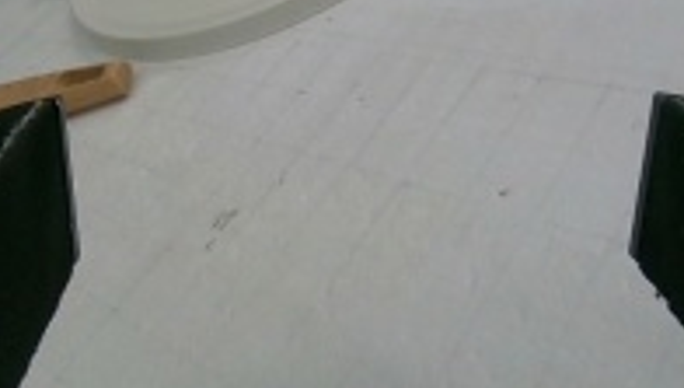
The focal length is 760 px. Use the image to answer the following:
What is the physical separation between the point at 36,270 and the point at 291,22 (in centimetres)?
21.6

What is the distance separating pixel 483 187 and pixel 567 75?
45 mm

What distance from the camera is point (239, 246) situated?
8.76 inches

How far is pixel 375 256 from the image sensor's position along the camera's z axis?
20.2cm

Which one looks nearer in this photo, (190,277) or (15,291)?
(15,291)

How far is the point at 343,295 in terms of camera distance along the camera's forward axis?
0.648ft

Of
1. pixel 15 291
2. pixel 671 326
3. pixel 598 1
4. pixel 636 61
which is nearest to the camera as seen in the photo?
pixel 15 291

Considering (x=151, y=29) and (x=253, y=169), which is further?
(x=151, y=29)

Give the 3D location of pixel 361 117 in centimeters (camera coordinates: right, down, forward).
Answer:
(0.6, -2.5, 24.1)

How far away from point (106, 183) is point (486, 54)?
5.44 inches

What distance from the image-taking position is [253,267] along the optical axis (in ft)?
0.706

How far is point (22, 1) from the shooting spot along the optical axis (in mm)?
417

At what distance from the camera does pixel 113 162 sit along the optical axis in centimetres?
27.3

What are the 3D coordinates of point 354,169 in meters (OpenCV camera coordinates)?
(0.003, -0.008, 0.226)

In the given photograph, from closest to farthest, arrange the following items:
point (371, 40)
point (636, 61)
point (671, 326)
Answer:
1. point (671, 326)
2. point (636, 61)
3. point (371, 40)

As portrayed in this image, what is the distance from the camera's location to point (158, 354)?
0.206 meters

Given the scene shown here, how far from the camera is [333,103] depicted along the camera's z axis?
0.250 metres

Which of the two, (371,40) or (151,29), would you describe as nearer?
(371,40)

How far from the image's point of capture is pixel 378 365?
181mm

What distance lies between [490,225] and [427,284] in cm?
2.2

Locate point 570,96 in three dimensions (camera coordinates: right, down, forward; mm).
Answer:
(63, -28, 215)

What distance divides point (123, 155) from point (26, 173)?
195mm

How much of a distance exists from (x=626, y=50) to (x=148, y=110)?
171 mm
